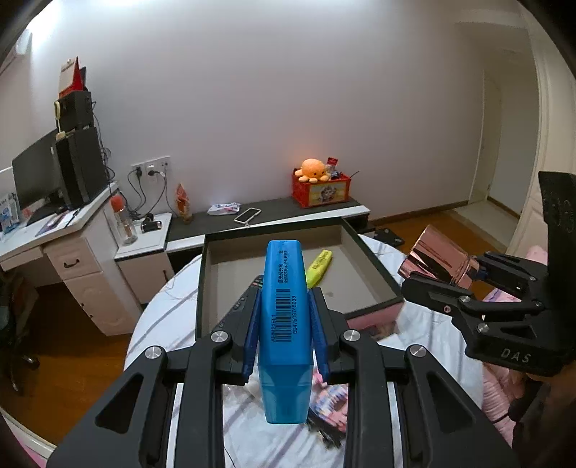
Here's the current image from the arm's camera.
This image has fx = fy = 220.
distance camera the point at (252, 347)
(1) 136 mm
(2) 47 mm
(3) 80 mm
(3)
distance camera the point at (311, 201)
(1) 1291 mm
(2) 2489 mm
(1)
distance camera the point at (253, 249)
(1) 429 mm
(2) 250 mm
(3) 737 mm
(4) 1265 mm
(1)
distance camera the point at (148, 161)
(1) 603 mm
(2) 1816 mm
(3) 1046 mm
(3)
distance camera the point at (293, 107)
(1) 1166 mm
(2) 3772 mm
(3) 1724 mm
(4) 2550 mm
(1)
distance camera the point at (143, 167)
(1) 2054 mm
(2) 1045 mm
(2)
